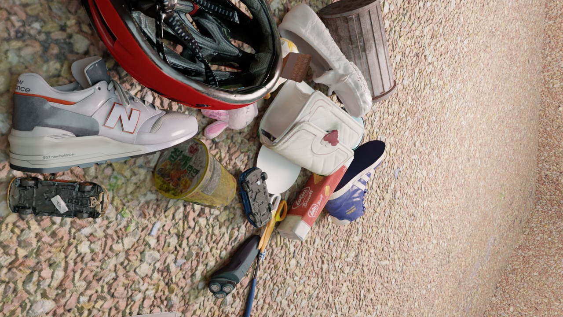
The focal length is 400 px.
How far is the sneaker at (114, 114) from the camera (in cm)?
51.2
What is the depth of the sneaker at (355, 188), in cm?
98.3
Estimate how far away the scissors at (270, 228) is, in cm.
81.3
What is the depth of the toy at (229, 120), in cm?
68.3
